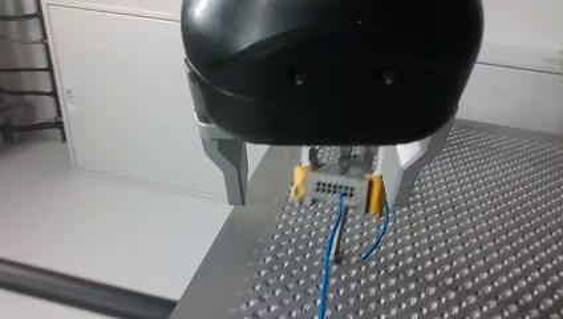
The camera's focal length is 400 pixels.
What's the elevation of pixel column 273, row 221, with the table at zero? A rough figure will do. Around 0 millimetres.
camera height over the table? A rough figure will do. Around 296 millimetres.
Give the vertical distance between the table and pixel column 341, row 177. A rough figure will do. Around 159 millimetres.
